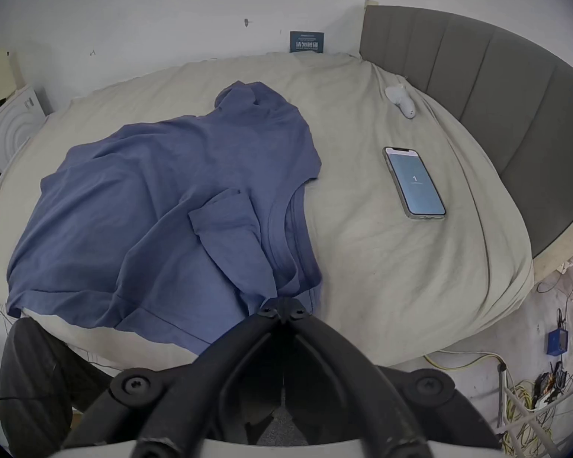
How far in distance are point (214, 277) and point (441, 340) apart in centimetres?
26.2

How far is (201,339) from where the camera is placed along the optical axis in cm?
17.9

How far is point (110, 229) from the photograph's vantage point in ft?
0.755

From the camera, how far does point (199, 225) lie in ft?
0.746

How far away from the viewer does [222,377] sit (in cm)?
5.4

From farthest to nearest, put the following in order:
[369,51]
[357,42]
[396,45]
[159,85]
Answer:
[357,42] → [369,51] → [159,85] → [396,45]

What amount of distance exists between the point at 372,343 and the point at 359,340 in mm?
15

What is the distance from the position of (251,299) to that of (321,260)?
0.083 metres

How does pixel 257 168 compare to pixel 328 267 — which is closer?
pixel 328 267

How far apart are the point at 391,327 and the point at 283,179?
22.3cm

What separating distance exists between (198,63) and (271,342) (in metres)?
1.080

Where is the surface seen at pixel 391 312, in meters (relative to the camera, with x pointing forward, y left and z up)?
(0.194, -0.109, -0.089)

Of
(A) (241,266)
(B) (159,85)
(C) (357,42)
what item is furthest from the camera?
(C) (357,42)

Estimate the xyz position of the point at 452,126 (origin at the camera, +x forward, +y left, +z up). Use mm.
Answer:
(324, -358, 209)

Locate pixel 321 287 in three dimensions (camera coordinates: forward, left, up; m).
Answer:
(0.209, -0.036, -0.060)

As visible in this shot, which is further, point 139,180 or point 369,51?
point 369,51

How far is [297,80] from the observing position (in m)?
0.479

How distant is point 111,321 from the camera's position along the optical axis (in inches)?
6.06

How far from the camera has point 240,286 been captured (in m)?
0.197

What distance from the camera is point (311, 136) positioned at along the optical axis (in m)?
0.330

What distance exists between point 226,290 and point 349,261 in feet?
0.434

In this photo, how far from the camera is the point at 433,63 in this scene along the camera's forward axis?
345mm

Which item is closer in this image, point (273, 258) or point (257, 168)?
point (273, 258)
